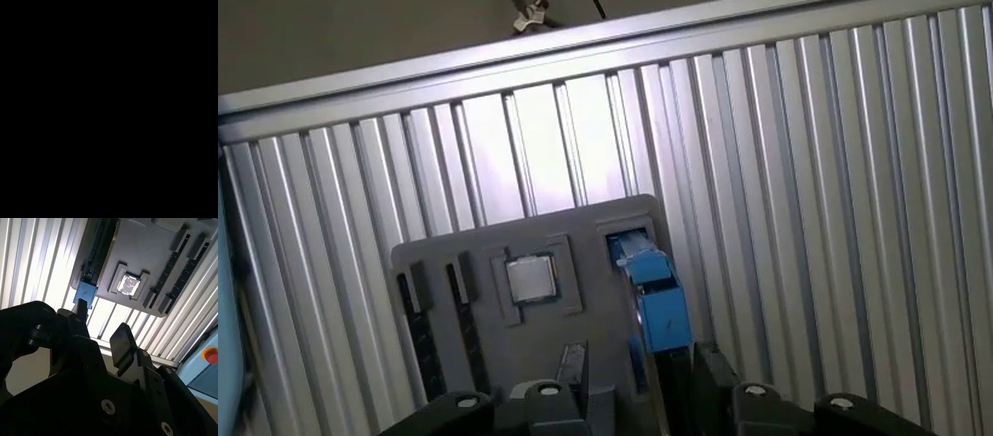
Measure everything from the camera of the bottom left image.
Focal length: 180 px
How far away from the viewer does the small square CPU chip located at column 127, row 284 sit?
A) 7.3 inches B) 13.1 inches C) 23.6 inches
B)
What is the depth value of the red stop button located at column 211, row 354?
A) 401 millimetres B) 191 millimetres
A)
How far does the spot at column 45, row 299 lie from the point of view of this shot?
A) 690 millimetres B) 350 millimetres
B)
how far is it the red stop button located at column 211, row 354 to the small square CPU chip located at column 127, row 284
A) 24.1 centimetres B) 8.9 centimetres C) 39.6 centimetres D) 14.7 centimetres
A)
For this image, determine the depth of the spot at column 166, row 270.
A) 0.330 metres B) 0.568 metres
A)
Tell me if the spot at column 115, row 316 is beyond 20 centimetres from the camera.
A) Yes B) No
A)
